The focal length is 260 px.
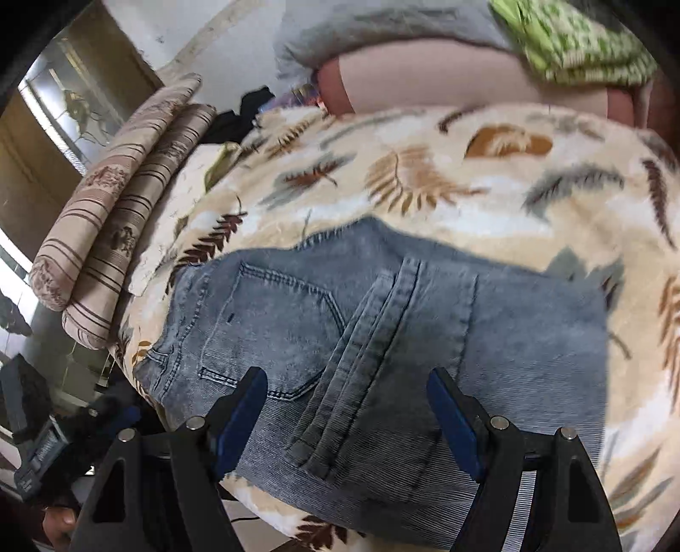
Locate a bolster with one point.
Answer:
(446,80)

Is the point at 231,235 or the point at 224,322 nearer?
the point at 224,322

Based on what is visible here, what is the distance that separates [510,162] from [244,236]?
1.250 feet

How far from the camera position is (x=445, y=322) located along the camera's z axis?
170 millimetres

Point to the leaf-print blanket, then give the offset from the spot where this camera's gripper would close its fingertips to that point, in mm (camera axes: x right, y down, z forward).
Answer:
[488,191], offset (157, -155, 110)

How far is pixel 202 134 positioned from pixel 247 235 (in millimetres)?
524

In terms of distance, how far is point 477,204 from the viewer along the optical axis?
0.771 feet

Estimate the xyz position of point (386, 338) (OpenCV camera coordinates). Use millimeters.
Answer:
(29, 28, 181)

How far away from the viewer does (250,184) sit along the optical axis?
428 millimetres

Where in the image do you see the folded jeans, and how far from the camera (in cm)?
(382,339), 18.2 cm

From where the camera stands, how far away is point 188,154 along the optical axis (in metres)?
0.537

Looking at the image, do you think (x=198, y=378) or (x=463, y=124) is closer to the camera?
(x=198, y=378)

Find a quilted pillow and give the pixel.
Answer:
[361, 30]

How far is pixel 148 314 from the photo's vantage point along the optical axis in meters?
0.351

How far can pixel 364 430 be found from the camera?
0.151 meters

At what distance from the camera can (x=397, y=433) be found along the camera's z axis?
0.144 metres

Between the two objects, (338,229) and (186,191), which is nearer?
(338,229)

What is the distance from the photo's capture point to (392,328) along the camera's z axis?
0.604 ft

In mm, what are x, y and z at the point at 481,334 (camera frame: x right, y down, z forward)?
(93, 24, 160)

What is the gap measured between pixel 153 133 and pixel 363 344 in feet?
2.134

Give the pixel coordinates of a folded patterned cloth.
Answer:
[573,38]

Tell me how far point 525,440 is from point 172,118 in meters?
0.806
